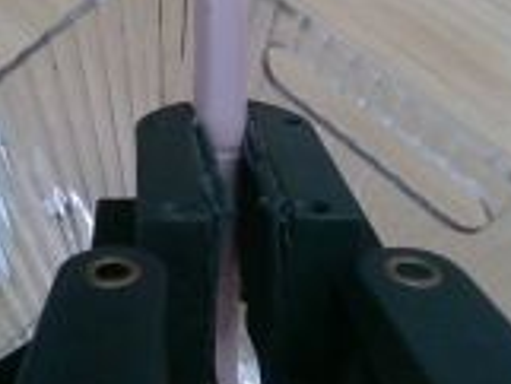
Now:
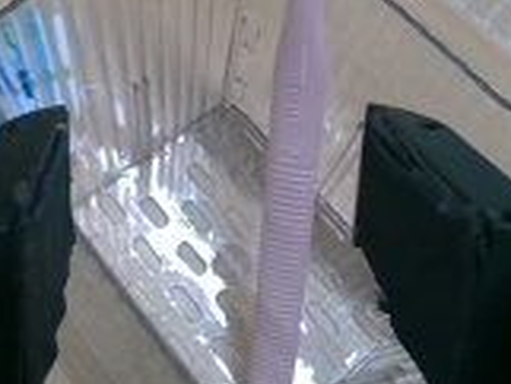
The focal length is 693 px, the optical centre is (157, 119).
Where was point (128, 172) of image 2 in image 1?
hidden
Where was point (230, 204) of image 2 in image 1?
hidden
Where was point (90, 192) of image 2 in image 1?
[26, 325]
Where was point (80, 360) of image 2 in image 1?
out of view
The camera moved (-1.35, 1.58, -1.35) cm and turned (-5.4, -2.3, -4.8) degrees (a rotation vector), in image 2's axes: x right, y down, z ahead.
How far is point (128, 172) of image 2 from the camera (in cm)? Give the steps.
Match in image 1: hidden, so can't triangulate
Estimated depth: about 23.9 cm
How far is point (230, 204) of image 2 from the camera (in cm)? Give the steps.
Match in image 1: hidden, so can't triangulate
Estimated depth: about 23.5 cm
